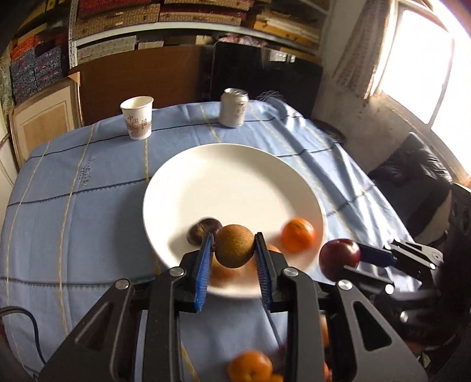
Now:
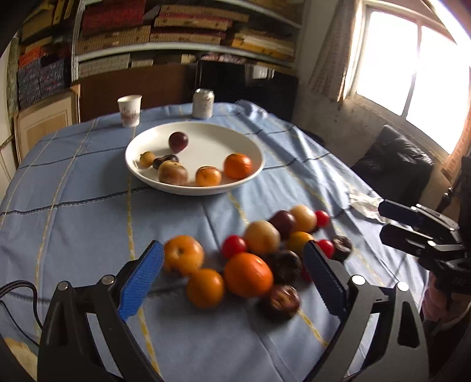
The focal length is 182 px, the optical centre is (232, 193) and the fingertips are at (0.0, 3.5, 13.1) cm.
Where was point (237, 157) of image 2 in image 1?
[301, 228]
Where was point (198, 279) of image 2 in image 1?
out of view
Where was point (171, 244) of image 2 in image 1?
[241, 365]
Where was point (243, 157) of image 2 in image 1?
[306, 225]
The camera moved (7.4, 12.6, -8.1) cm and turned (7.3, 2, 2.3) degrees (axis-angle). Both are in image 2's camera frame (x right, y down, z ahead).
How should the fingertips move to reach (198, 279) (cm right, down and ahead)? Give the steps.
In image 1: out of view, so can't triangulate
Estimated depth ≈ 14.6 cm
Right of the camera ≈ -3.1 cm
Down from the camera ≈ 7.7 cm
Offset = (right, down, depth) - fingertips = (-3.1, 7.7, 14.6) - (0.0, 3.5, 13.1) = (-3.1, 4.2, 1.5) cm
Between the fingers? no
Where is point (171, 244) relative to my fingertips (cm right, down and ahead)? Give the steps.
In image 1: (241, 365)
Lens distortion: too large to triangulate
Estimated depth ≈ 16.9 cm
Right of the camera ≈ -6.2 cm
Down from the camera ≈ 5.1 cm
Offset = (right, down, depth) - fingertips = (-6.2, 5.1, 16.9) - (0.0, 3.5, 13.1) = (-6.2, 1.6, 3.8) cm
Between the fingers? no
